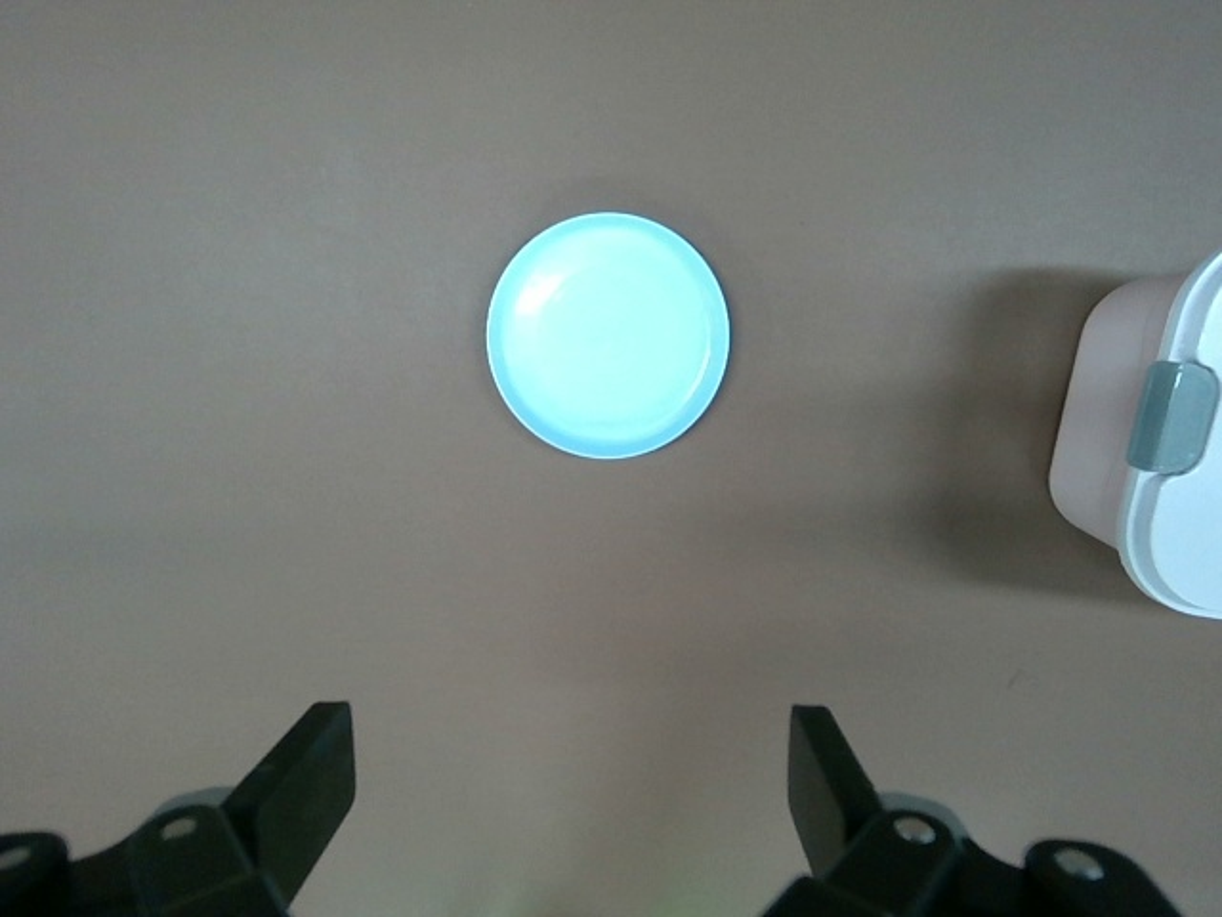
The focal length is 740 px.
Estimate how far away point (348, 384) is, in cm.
59.2
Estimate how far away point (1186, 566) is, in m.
0.444
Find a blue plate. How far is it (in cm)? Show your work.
Position in the image: (608, 323)
Endpoints: (608, 214), (608, 457)
Size in the image = 457 - 214 = 243 px
Actual size ≈ 18.3 cm
Depth = focal length · actual size / size in the image = 740 · 18.3 / 243 = 55.7 cm
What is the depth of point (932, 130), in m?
0.547
